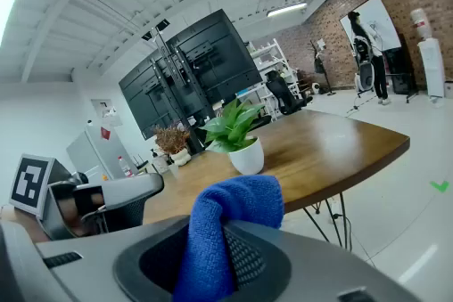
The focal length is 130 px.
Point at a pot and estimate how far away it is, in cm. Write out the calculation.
Position in the image: (247, 160)
Endpoints: (235, 167), (262, 152)
Apparent size = √((262 − 235)² + (167 − 152)²) = 31 px
Physical size ≈ 8.1 cm
Distance from the camera = focal length × physical size ÷ apparent size = 130 × 8.1 ÷ 31 = 34.0 cm
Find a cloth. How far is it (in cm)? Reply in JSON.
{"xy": [251, 199], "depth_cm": 10.9}
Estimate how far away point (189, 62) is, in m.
0.862
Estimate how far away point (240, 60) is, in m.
0.868
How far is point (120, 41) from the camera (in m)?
1.687
